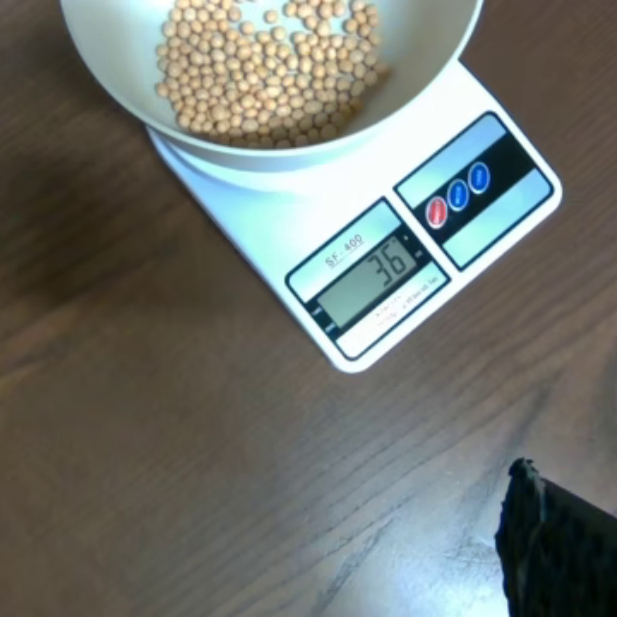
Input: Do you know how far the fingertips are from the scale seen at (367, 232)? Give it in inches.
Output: Roughly 8.4in.
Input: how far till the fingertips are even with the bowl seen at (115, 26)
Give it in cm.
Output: Roughly 21.5cm.
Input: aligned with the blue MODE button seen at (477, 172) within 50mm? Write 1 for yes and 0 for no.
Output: 0
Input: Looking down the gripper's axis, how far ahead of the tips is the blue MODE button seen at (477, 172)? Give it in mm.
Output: Roughly 220mm.
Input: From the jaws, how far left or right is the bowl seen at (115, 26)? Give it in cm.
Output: Left by 6.0cm.
